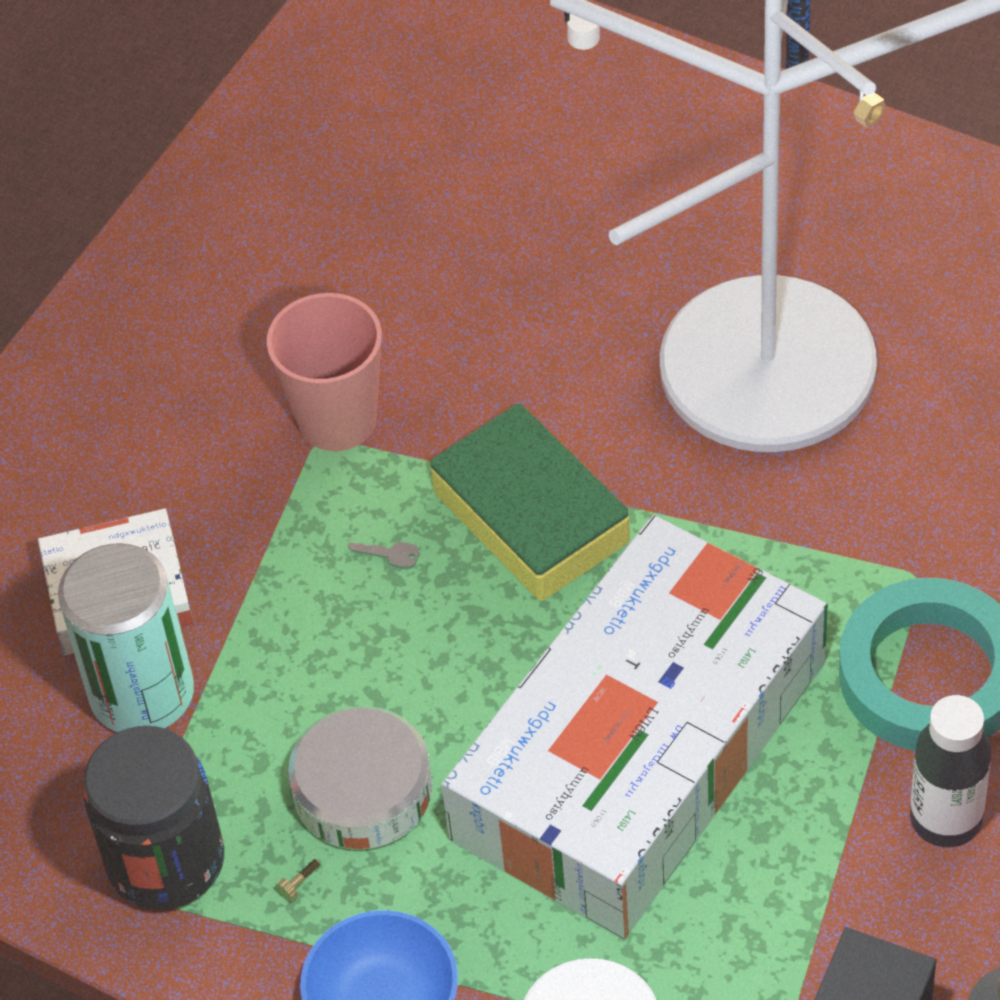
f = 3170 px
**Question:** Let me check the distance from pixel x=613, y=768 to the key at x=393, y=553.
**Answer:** about 0.26 metres

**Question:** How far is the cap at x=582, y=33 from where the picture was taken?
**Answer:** about 1.94 metres

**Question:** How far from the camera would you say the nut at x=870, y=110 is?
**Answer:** about 1.75 metres

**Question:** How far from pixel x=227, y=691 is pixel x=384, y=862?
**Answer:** about 0.16 metres

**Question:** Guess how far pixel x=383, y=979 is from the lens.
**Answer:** about 1.85 metres

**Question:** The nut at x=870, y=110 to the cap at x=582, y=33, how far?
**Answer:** about 0.25 metres

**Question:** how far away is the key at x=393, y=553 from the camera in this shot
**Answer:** about 2.03 metres

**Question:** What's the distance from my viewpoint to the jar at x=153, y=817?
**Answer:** about 1.81 metres

